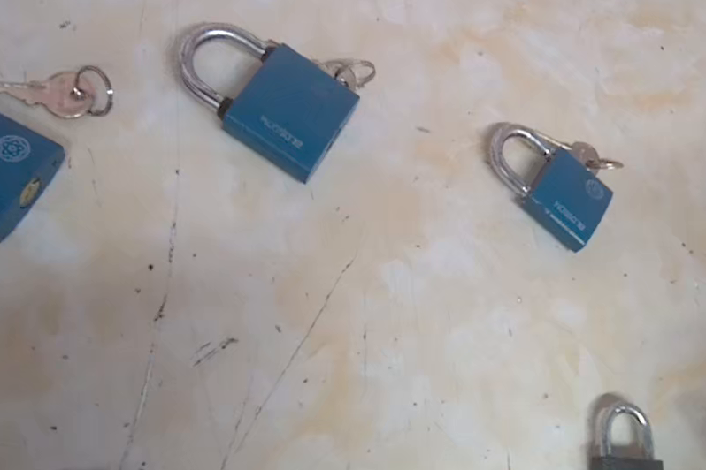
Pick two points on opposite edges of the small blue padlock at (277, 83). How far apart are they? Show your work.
Physical size ≈ 7.3 cm
Opposite edges: (193, 29), (342, 126)
Apparent size = √((342 − 193)² + (126 − 29)²) = 178 px
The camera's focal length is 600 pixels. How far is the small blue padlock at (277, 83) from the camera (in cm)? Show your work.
Depth = focal length × physical size ÷ apparent size = 600 × 7.3 ÷ 178 = 24.6 cm
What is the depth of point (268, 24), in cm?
26.7
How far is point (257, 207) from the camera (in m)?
0.239
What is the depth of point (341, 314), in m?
0.237
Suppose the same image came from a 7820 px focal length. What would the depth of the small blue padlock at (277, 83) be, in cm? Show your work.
Depth = focal length × physical size ÷ apparent size = 7820 × 7.3 ÷ 178 = 320.7 cm
